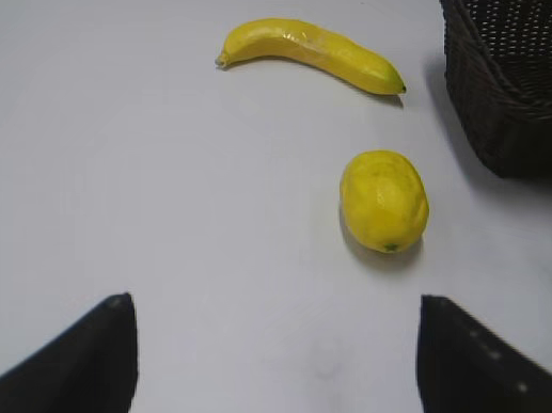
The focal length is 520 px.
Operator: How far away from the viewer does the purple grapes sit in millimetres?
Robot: Can't see any purple grapes.
